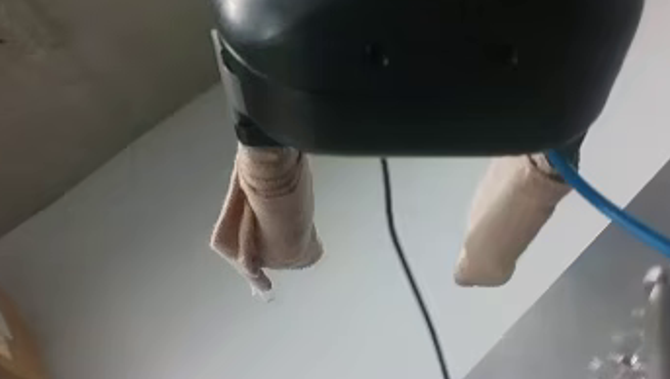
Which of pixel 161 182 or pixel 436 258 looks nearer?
pixel 436 258

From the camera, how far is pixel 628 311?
1.041 ft

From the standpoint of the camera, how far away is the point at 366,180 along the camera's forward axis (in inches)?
63.72

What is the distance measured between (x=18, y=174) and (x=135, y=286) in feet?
2.644

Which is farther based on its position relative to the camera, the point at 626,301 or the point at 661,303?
the point at 626,301

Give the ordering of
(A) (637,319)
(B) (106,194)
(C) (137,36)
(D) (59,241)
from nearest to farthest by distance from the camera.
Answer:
1. (A) (637,319)
2. (D) (59,241)
3. (B) (106,194)
4. (C) (137,36)

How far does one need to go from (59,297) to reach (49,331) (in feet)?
0.416

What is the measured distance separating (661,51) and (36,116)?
194.4 centimetres

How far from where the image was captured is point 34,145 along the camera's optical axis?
6.976ft

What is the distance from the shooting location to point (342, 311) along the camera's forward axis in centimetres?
130.4

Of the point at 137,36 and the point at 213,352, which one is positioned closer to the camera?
the point at 213,352

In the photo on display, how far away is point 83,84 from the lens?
2.164 meters

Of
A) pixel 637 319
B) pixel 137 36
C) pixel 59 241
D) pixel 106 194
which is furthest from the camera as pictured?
pixel 137 36

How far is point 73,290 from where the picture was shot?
67.65 inches

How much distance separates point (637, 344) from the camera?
0.987ft

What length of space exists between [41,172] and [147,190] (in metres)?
0.452

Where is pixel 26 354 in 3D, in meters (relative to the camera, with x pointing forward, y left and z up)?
(1.447, 0.739, -0.397)

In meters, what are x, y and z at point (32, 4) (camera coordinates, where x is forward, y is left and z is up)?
(2.005, 0.982, 0.598)

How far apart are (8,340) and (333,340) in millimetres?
785

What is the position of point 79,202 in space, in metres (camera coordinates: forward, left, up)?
(2.116, 0.890, -0.046)

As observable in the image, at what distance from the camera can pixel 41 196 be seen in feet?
7.175

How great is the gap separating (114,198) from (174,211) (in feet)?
1.068

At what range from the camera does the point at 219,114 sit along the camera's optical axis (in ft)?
7.290
